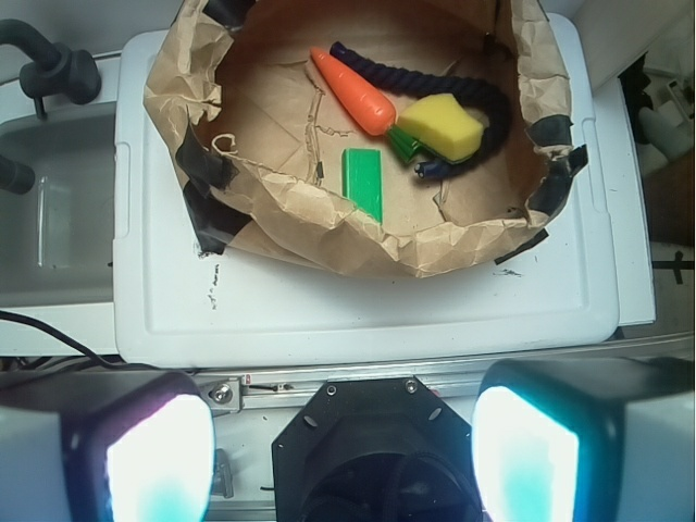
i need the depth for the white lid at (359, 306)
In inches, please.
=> That's 11.4 in.
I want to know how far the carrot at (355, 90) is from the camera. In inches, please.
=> Maybe 11.1 in.
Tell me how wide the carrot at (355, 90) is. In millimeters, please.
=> Best guess: 26 mm.
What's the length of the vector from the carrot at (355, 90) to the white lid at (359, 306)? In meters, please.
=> Somewhere around 0.172 m.
